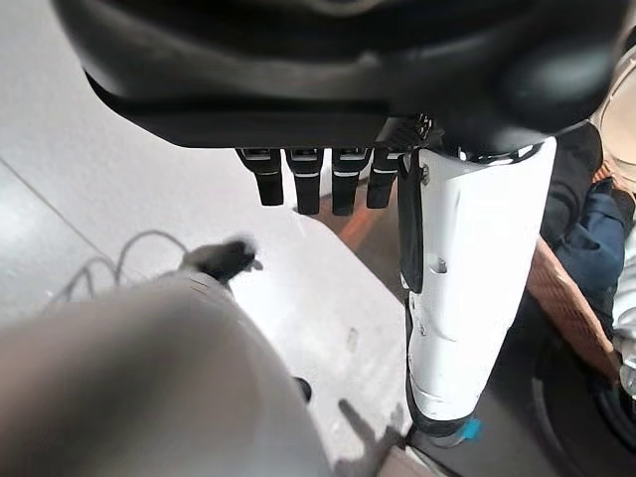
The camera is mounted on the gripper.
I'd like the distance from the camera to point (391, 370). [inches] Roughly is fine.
Point (391, 370) sits about 27 in away.
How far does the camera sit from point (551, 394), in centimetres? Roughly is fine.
Roughly 55 cm.
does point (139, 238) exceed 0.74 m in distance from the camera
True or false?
False.
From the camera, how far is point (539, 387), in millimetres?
Approximately 565 mm.
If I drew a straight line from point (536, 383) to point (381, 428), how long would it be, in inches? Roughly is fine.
Roughly 12 in.
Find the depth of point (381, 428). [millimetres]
Estimated at 664 mm.
